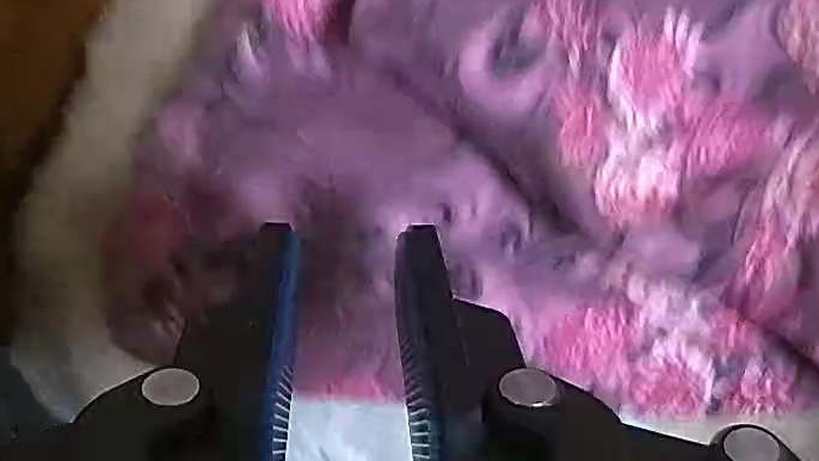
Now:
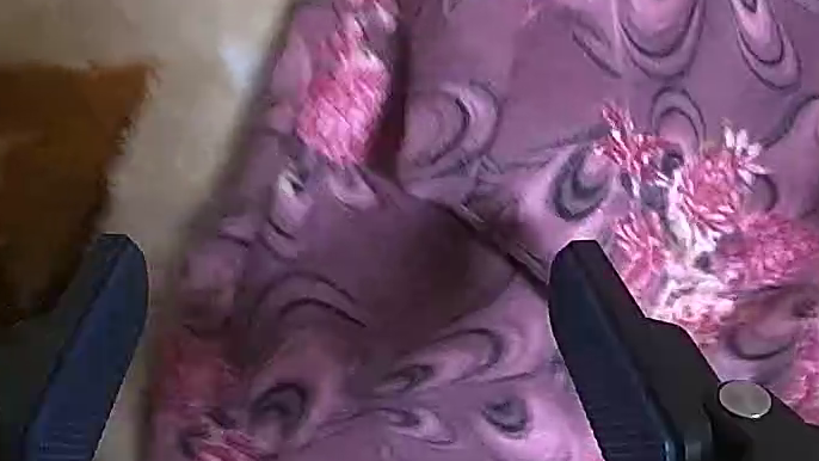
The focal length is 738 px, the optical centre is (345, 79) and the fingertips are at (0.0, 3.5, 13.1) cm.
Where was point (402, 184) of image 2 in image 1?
[353, 47]
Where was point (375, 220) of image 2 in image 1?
[329, 82]
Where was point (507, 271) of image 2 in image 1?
[453, 136]
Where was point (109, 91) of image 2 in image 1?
out of view
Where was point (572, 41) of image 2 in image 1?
out of view
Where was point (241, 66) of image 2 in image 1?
out of view
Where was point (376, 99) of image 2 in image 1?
out of view
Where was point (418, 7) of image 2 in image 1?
out of view
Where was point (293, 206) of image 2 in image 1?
[252, 67]
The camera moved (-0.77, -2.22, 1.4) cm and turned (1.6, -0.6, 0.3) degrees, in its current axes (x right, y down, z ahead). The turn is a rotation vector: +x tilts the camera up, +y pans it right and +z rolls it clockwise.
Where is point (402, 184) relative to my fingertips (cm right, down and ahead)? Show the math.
Same point in image 1: (353, 47)
Lens distortion: small
With the camera's turn undone = (353, 47) rotated by (-1.6, 0.6, -0.3) degrees = (361, 68)
Parallax in y = 68 - 184 = -116 px
Pixels from centre = 68 - 79 = -11 px
Depth = (focal length × move down - pixels from centre × move ahead) / parallax = (738 × (-2.22) - (-11) × 1.4) / (-116) = (-1638.36 - (-15.4)) / (-116) = -1622.96 / (-116) = 14.0 cm
Right of the camera = (x - centre x) × depth / focal length = (402 - 345) × 14.0 / 738 = 1.1 cm
Down from the camera = (y - centre y) × depth / focal length = (184 - 79) × 14.0 / 738 = 2.0 cm
Offset = (right, down, depth) - fingertips = (1.1, 2.0, 14.0) - (0.0, 3.5, 13.1) = (1.1, -1.5, 0.9) cm
If I closed now, would that point be between the fingertips? maybe
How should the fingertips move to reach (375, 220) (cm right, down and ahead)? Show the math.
Same point in image 1: (329, 82)
Lens distortion: small
With the camera's turn undone = (329, 82) rotated by (-1.6, 0.6, -0.3) degrees = (337, 103)
Parallax in y = 103 - 220 = -117 px
Pixels from centre = 103 - 79 = 24 px
Depth = (focal length × move down - pixels from centre × move ahead) / parallax = (738 × (-2.22) - 24 × 1.4) / (-117) = (-1638.36 - 33.6) / (-117) = -1671.96 / (-117) = 14.3 cm
Right of the camera = (x - centre x) × depth / focal length = (375 - 345) × 14.3 / 738 = 0.6 cm
Down from the camera = (y - centre y) × depth / focal length = (220 - 79) × 14.3 / 738 = 2.7 cm
Offset = (right, down, depth) - fingertips = (0.6, 2.7, 14.3) - (0.0, 3.5, 13.1) = (0.6, -0.8, 1.2) cm
If I closed now, would that point be between the fingertips? maybe
